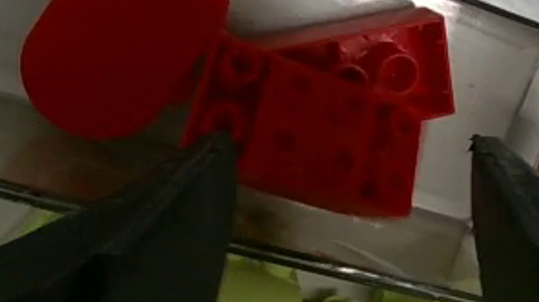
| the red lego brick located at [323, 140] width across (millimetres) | 35 |
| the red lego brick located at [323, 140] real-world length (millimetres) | 61 |
